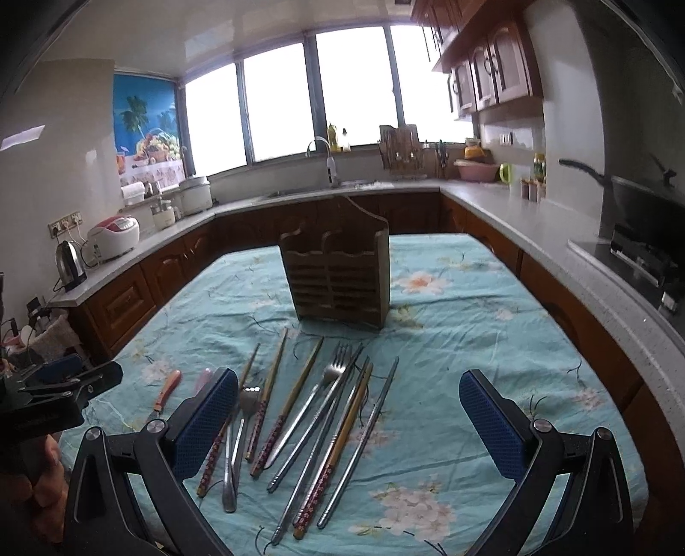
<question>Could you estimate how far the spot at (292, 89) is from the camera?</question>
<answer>Maybe 60.8 in.</answer>
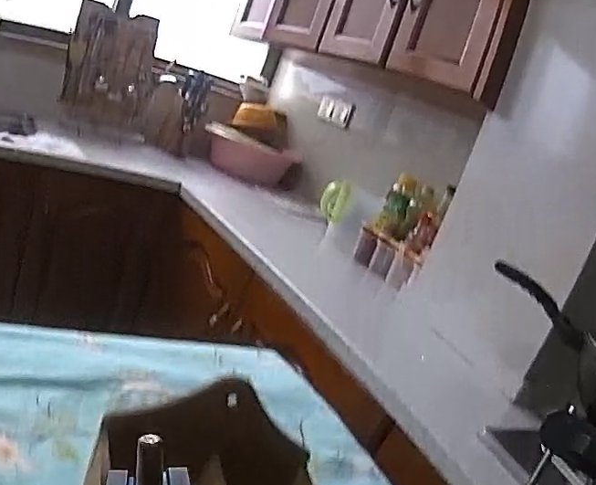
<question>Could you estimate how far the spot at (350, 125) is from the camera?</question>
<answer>Maybe 77.4 in.</answer>
